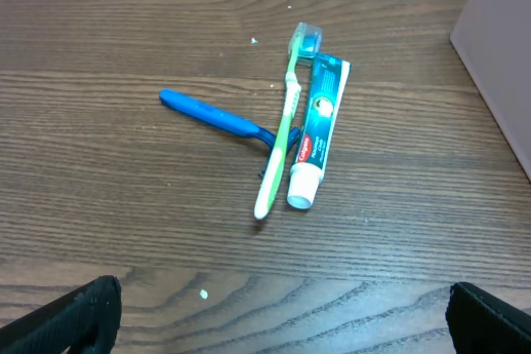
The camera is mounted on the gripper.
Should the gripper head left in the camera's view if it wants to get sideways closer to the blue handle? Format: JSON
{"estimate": "yes"}
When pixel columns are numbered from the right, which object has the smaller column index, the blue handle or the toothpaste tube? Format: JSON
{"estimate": "the toothpaste tube"}
